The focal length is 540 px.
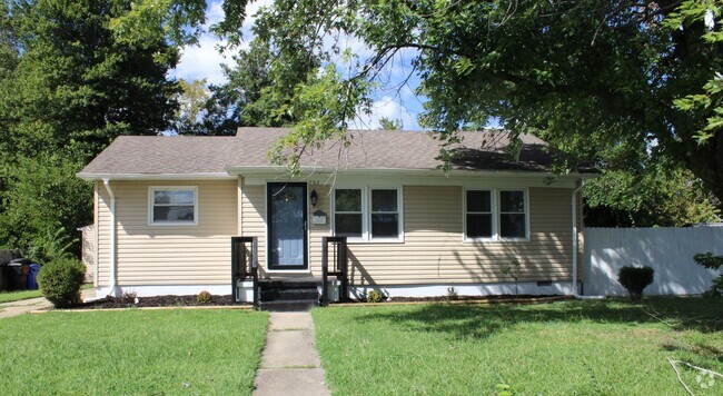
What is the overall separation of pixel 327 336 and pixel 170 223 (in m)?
6.17

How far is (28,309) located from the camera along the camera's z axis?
1135 cm

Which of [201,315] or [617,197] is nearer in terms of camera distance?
[201,315]

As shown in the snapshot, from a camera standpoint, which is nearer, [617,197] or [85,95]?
[617,197]

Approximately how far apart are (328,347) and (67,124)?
2117 cm

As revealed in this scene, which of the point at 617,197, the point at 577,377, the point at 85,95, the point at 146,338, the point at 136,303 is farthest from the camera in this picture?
the point at 85,95

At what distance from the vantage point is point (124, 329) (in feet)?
27.5

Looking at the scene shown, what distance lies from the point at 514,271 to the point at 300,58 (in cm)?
699

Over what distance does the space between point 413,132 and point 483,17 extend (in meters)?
7.07

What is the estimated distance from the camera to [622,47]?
8.59 metres

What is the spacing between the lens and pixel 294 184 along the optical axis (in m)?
12.1

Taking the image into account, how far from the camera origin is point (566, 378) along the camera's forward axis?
17.9 feet

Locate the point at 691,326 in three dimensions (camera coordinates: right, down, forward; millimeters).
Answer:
(5252, 2046, 8602)

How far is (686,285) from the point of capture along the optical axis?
1355 centimetres

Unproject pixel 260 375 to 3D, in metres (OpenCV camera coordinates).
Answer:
(-1.11, 1.96, 5.96)

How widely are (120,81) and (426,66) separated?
18.7 metres

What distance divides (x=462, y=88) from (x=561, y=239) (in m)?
5.74

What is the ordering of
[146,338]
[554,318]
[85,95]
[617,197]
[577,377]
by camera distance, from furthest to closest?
1. [85,95]
2. [617,197]
3. [554,318]
4. [146,338]
5. [577,377]

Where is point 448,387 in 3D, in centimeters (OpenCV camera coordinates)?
(84, 182, 519)

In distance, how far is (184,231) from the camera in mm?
12422

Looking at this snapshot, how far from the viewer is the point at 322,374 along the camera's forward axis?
6.02 m

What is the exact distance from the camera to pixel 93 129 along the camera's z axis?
78.0 ft

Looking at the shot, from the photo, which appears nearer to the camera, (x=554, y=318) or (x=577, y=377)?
(x=577, y=377)
